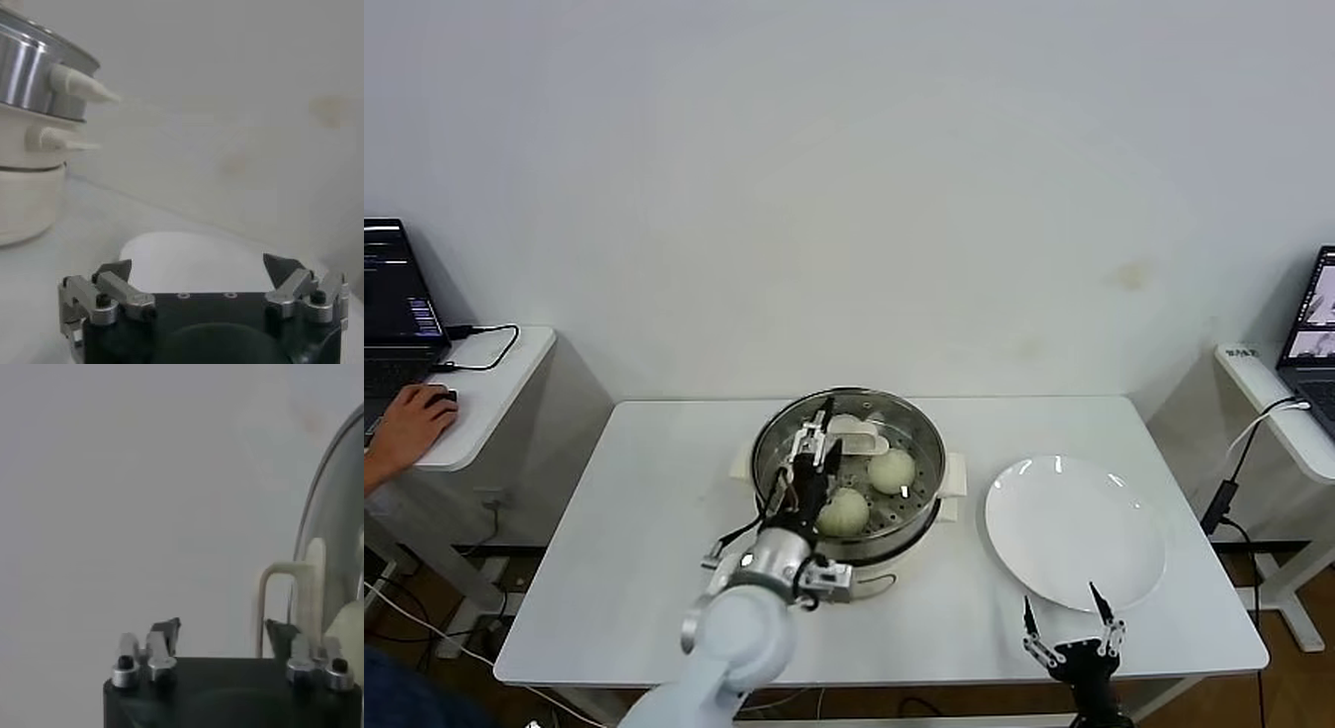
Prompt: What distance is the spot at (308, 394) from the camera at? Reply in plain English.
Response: Roughly 591 mm from the viewpoint.

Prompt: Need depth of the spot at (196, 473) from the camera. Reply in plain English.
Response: 571 mm or so.

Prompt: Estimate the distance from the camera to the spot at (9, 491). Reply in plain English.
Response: About 585 mm from the camera.

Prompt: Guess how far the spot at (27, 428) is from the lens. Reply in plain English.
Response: 600 mm.

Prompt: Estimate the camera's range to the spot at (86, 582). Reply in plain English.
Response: About 559 mm from the camera.

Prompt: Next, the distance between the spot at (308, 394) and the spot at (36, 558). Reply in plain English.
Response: About 570 mm, straight-line.

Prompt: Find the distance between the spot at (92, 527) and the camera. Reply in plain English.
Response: The depth is 569 mm.

